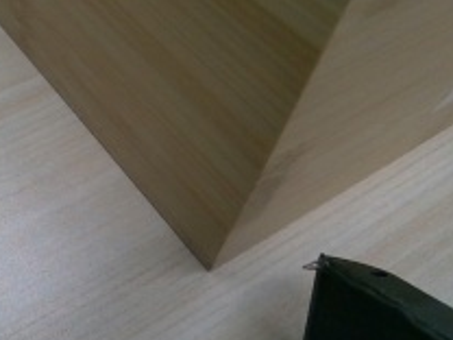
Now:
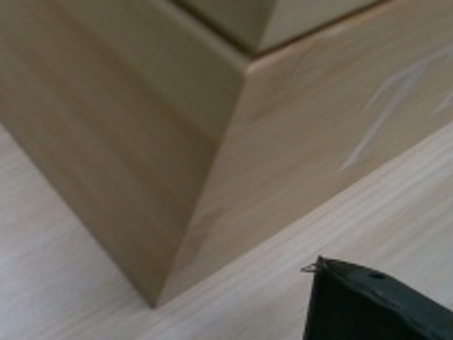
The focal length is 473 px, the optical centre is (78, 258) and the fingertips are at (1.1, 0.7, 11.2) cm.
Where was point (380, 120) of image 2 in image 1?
out of view
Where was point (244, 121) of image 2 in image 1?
[354, 23]
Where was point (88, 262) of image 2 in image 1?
[133, 217]
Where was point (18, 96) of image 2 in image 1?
[55, 30]
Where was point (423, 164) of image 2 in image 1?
out of view
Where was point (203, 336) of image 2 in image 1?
[267, 302]
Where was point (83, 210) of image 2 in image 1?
[128, 158]
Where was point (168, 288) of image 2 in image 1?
[229, 246]
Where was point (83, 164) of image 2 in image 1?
[131, 103]
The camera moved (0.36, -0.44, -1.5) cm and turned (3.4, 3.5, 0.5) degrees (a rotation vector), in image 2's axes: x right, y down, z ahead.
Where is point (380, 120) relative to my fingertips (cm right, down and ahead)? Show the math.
Match in image 1: out of view, so can't triangulate
Depth ~ 11.8 cm
Right of the camera = (x - centre x) * depth / focal length = (380 - 78) * 11.8 / 473 = 7.5 cm
Down from the camera = (y - centre y) * depth / focal length = (120 - 258) * 11.8 / 473 = -3.4 cm
From the fingertips = (right, down, depth) - fingertips = (7.5, -3.4, 11.8) - (1.1, 0.7, 11.2) = (6.4, -4.1, 0.6) cm
Between the fingers? no
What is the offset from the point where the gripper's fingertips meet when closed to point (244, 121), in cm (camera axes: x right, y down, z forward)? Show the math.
Match in image 1: (354, 23)
Lens distortion: small
Corrected for the turn = (354, 23) rotated by (-3.4, -3.5, -0.5) degrees = (308, 62)
Disparity in x = 308 - 244 = 64 px
Pixels from centre = 308 - 78 = 230 px
Depth = (focal length * move right - pixels from centre * move ahead) / disparity = (473 * 0.36 - 230 * (-1.5)) / 64 = (170.28 - (-345)) / 64 = 515.28 / 64 = 8.1 cm
Right of the camera = (x - centre x) * depth / focal length = (244 - 78) * 8.1 / 473 = 2.8 cm
Down from the camera = (y - centre y) * depth / focal length = (121 - 258) * 8.1 / 473 = -2.3 cm
From the fingertips = (right, down, depth) - fingertips = (2.8, -2.3, 8.1) - (1.1, 0.7, 11.2) = (1.7, -3.0, -3.1) cm
Between the fingers? no
